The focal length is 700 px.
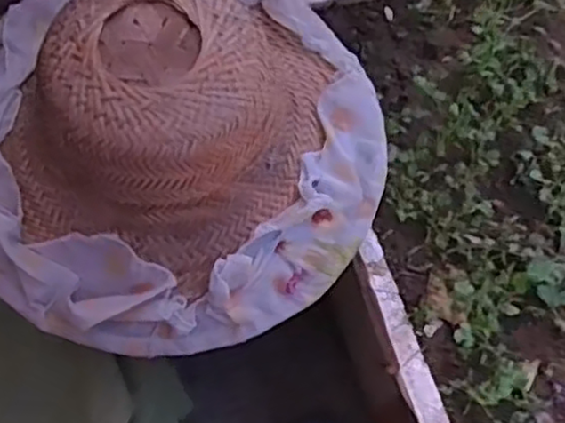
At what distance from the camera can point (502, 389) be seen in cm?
59.4

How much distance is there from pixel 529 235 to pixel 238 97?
1.150ft

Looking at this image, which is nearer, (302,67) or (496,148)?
(302,67)

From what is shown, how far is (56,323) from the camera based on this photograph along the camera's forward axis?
0.546 m

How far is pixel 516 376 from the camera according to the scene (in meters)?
0.616

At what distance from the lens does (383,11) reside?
78.3cm

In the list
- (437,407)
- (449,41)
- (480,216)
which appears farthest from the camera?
(449,41)

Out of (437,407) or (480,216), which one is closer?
(437,407)

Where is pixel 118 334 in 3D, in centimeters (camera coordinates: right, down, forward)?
(-13.0, 9.8, 54.4)

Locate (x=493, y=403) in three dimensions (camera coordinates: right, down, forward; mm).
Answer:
(175, 162, 593)

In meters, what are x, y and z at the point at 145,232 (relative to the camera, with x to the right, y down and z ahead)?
(-0.106, 0.017, 0.537)

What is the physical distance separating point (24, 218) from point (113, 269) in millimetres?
88

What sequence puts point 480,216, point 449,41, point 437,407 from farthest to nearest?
point 449,41 > point 480,216 > point 437,407

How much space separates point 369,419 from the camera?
2.507 feet

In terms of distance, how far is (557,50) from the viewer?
0.771 meters

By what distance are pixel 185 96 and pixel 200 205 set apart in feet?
0.303

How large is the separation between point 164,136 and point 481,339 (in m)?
0.345

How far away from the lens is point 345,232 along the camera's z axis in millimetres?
573

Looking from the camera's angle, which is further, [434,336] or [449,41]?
[449,41]

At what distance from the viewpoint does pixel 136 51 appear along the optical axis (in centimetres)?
47.8

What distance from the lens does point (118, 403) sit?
2.144 ft

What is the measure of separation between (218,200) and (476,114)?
0.312 m

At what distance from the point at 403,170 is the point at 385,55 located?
14.8 centimetres
